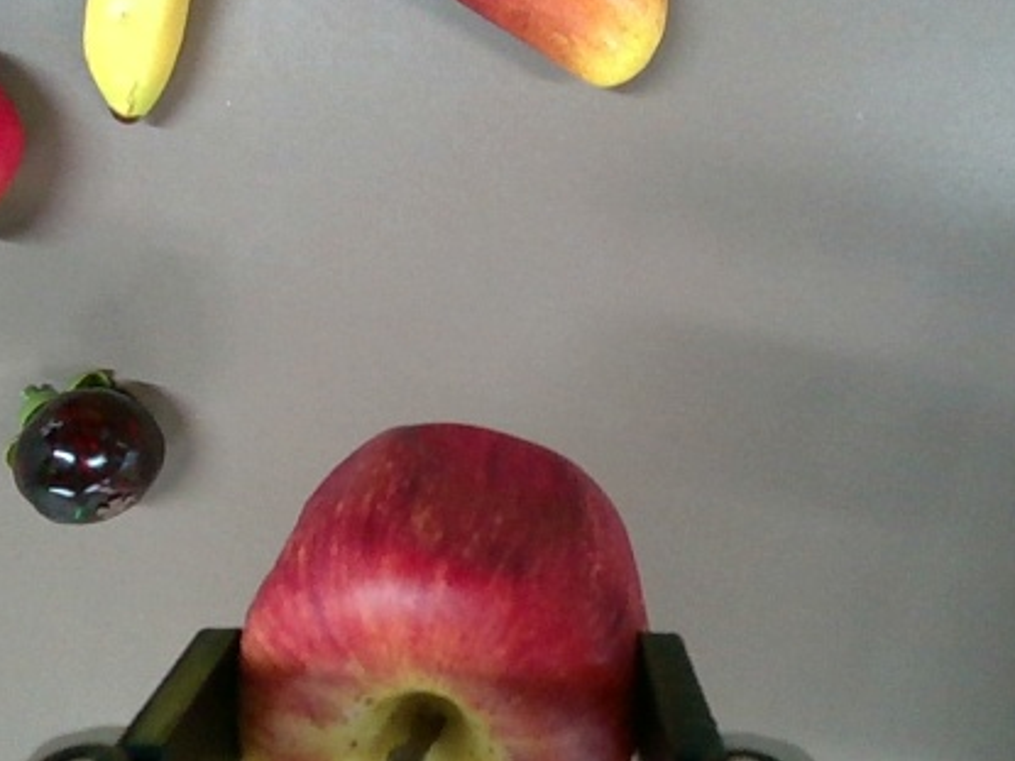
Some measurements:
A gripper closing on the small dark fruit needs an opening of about 61 mm.
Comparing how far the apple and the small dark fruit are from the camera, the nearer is the apple.
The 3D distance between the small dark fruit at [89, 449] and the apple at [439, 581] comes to 309 mm.
